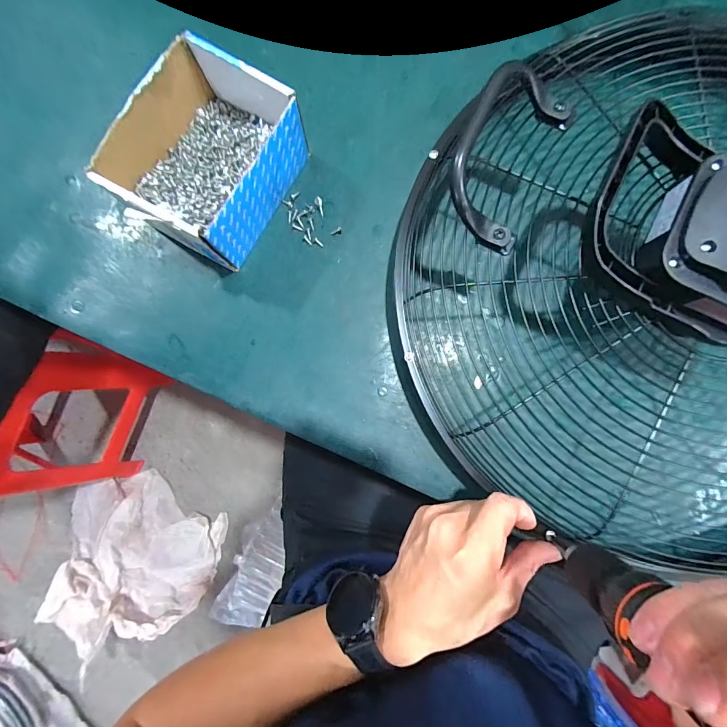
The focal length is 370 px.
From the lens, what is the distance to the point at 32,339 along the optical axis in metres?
0.56

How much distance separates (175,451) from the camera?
1.11 meters

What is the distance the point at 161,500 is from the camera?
3.462 ft

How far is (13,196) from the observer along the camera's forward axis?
1.178 feet

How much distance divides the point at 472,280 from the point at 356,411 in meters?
0.15

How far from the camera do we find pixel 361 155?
349 mm

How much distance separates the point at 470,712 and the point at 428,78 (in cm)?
52.6

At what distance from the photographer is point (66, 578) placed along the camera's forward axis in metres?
0.99

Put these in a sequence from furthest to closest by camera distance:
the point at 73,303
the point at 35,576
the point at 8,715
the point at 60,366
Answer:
1. the point at 35,576
2. the point at 8,715
3. the point at 60,366
4. the point at 73,303

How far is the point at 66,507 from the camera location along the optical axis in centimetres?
107.4

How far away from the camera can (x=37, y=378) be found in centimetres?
69.5

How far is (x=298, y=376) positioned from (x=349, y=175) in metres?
0.19

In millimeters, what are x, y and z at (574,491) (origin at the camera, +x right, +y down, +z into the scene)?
(182, 110, 318)

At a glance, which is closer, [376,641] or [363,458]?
[376,641]

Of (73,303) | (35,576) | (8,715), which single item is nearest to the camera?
(73,303)

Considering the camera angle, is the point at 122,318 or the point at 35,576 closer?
the point at 122,318

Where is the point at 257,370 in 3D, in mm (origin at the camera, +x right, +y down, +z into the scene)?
(-96, 6, 334)

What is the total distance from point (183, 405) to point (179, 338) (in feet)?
2.92

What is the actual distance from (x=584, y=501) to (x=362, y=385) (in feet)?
0.70

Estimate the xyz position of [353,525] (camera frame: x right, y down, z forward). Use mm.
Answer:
(-12, 197, 448)

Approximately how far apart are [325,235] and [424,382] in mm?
161

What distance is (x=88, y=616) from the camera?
0.98 m

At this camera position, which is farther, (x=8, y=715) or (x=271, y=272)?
(x=8, y=715)
